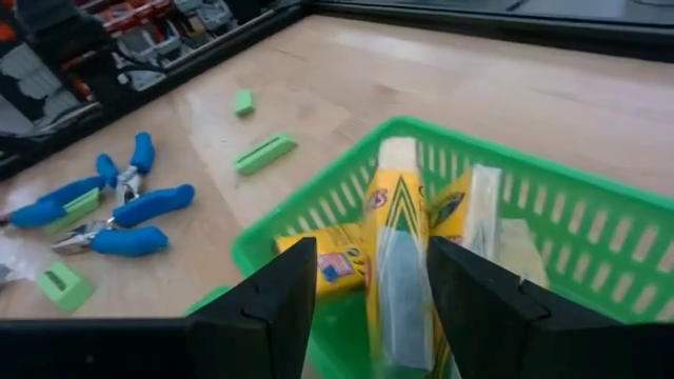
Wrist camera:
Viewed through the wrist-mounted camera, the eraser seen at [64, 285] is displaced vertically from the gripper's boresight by 9.7 centimeters down.
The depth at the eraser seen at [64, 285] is 25.1 centimeters.
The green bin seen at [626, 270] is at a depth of 12.3 centimeters.
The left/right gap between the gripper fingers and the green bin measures 9.4 centimeters right.
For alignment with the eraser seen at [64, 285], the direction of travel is left.
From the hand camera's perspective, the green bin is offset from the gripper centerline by 1.4 centimeters down.
